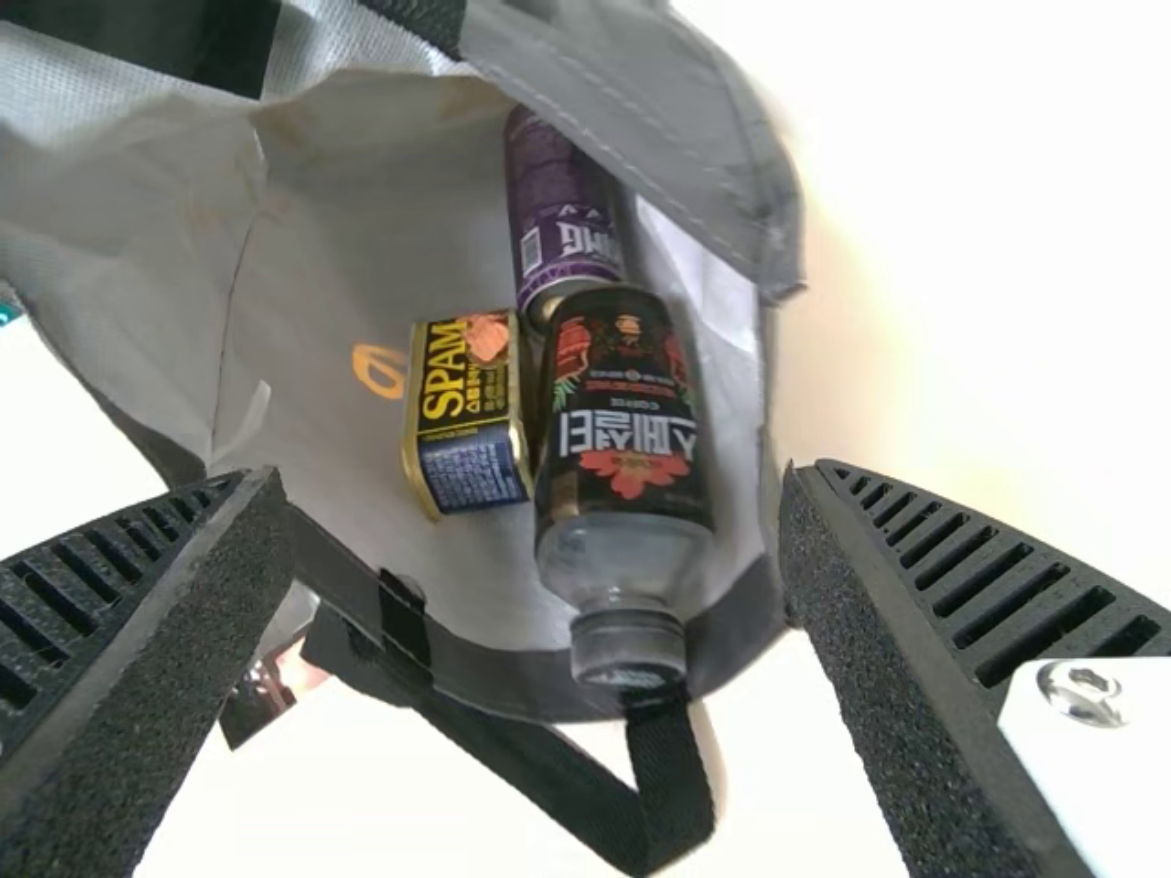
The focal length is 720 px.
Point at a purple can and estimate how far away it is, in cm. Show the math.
Pixel: (568, 251)
Edge pixels: (511, 221), (610, 211)
Span in the image = √((610 - 511)² + (221 - 211)²) = 100 px
True span ≈ 5.0 cm
Depth = focal length · true span / span in the image = 720 · 5.0 / 100 = 36.0 cm
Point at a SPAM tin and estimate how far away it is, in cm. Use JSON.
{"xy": [465, 449], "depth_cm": 29.5}
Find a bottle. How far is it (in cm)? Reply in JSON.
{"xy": [624, 511], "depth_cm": 25.4}
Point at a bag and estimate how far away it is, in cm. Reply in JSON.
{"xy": [282, 256], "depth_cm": 41.1}
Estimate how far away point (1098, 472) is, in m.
0.294
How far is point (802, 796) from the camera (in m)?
0.256
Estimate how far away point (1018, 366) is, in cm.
32.6
